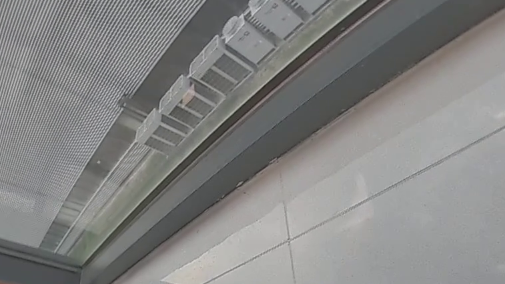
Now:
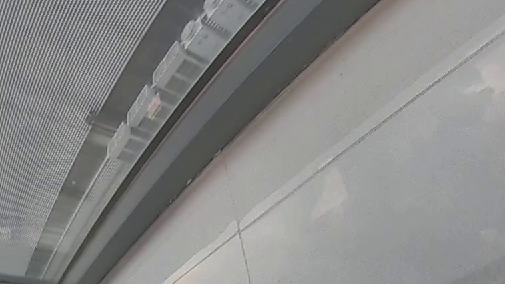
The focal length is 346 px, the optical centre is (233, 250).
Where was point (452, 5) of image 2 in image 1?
out of view
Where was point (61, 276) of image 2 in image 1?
[89, 256]
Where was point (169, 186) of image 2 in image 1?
[219, 185]
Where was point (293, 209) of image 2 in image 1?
[347, 227]
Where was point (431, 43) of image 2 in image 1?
[499, 90]
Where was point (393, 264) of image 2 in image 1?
out of view
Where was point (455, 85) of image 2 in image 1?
out of view
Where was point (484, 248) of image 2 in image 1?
out of view
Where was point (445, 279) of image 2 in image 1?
out of view
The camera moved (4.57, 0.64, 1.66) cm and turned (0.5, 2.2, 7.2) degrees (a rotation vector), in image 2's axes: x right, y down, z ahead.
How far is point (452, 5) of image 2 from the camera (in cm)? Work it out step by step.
Match in image 1: out of view, so can't triangulate
Estimated depth ≈ 24.7 cm
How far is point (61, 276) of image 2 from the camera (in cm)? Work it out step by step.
Match in image 1: (89, 256)
Lens distortion: too large to triangulate
Estimated depth ≈ 92.3 cm
